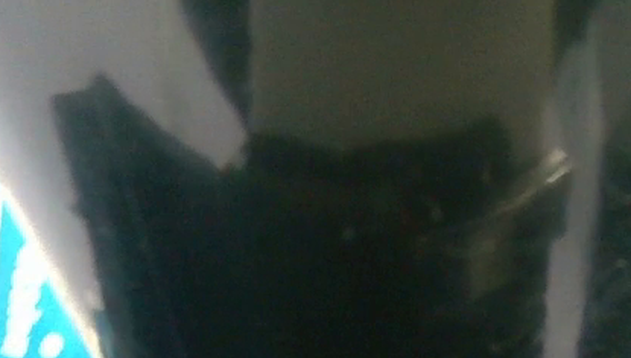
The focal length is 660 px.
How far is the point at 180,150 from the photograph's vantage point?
0.050 m

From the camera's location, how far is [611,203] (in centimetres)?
4.8

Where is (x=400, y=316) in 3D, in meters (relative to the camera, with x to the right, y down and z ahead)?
(0.007, 0.011, 0.050)

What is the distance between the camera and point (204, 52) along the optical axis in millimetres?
47

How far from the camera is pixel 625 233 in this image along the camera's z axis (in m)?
0.050

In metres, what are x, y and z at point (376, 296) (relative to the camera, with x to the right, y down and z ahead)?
(0.005, 0.009, 0.050)

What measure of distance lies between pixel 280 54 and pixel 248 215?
1.2 centimetres

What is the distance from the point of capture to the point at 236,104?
0.047m

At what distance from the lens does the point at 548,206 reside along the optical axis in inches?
1.88

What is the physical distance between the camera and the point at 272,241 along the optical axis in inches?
1.98

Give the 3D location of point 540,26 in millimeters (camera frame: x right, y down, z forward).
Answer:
(15, -10, 43)

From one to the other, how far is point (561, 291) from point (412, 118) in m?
0.019

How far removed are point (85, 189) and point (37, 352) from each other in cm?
33.1

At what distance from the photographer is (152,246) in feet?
0.178

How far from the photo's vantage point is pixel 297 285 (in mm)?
51

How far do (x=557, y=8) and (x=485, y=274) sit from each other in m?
0.020

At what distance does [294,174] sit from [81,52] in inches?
0.66
